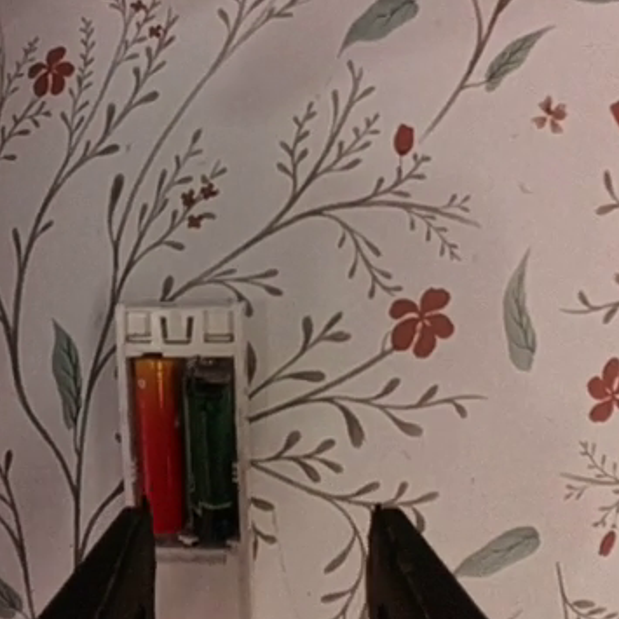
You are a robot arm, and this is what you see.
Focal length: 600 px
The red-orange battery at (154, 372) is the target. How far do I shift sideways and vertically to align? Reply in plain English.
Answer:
It needs 0.024 m left and 0.004 m up.
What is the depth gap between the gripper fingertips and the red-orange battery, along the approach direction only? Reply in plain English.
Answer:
Something like 0.040 m.
